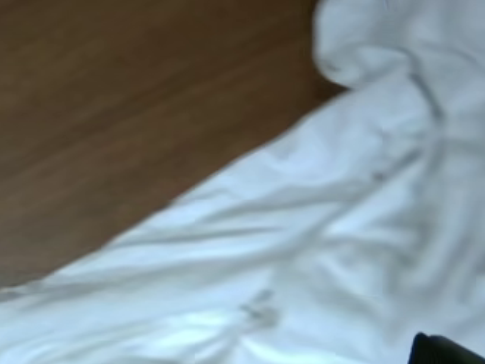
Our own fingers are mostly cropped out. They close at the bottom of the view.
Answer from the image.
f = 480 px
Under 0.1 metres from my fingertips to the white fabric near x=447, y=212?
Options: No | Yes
No
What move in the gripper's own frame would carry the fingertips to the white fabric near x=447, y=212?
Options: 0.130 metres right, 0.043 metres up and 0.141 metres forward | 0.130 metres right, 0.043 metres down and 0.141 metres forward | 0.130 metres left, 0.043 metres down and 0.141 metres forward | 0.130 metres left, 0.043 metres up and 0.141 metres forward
0.130 metres right, 0.043 metres down and 0.141 metres forward
